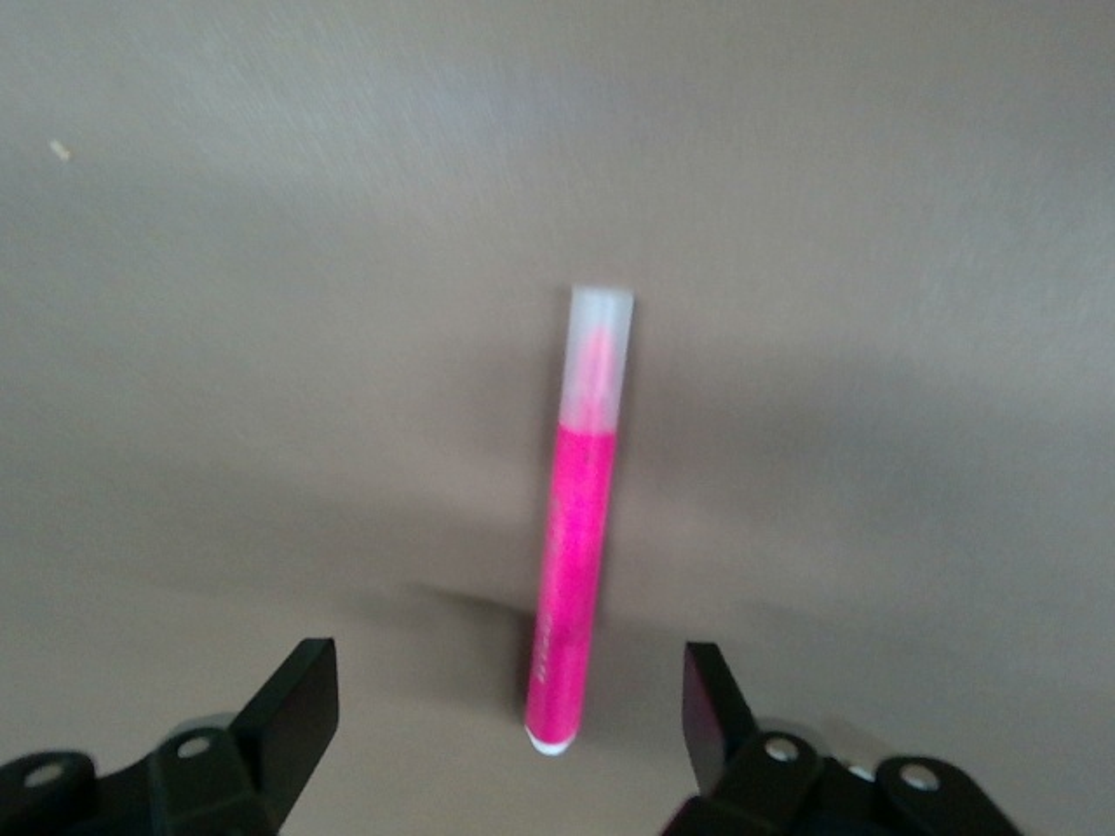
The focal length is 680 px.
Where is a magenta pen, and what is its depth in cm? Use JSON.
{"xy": [594, 347], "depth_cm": 17.3}
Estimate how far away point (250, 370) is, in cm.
18.5
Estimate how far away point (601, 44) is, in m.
0.16
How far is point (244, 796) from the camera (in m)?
0.09
